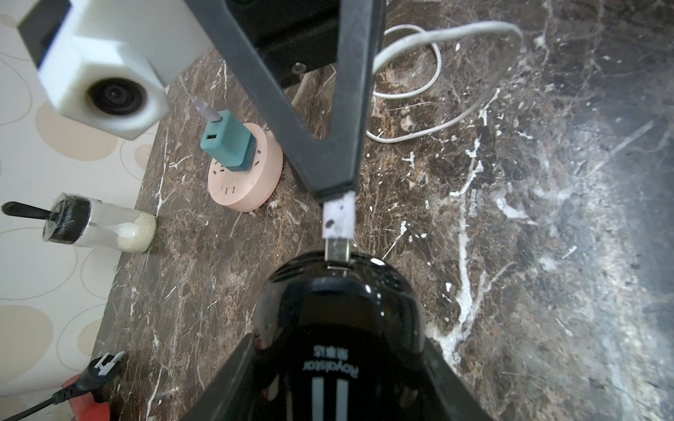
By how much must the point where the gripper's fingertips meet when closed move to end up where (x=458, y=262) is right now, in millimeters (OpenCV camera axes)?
(90, -14, 77)

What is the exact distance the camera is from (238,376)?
68 millimetres

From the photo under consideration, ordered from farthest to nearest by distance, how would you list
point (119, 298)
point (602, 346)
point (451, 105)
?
1. point (119, 298)
2. point (451, 105)
3. point (602, 346)

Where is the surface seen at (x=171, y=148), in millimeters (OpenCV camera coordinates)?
(-304, -107, 442)

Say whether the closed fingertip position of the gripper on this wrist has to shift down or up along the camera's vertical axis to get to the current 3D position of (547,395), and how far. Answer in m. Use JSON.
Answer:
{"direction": "down", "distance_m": 0.049}

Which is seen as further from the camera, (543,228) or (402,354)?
(543,228)

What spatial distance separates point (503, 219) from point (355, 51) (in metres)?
0.156

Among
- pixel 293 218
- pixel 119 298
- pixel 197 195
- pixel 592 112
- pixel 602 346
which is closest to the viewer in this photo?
pixel 602 346

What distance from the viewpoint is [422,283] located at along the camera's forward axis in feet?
0.589

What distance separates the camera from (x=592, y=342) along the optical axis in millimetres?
131

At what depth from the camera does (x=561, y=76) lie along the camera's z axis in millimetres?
171

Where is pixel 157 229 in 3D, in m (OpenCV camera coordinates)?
(-0.292, 0.032, 0.390)

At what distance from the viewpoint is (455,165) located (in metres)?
0.190

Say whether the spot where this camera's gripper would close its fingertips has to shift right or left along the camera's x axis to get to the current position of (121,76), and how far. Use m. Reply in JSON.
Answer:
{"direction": "left", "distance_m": 0.085}

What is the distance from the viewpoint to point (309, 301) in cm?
6.4

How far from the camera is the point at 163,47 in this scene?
0.103m

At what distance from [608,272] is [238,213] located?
0.327m

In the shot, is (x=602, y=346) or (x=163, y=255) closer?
(x=602, y=346)

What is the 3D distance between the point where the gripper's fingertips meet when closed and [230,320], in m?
0.214

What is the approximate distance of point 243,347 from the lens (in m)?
0.081

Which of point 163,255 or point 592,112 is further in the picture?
point 163,255

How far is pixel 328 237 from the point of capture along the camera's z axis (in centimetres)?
7.5

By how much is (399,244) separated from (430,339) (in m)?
0.067

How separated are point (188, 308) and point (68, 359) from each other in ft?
0.995

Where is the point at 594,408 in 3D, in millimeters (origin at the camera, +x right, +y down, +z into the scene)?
(138, 99, 125)

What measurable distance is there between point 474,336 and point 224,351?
0.799 ft

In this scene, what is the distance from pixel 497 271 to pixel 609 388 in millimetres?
70
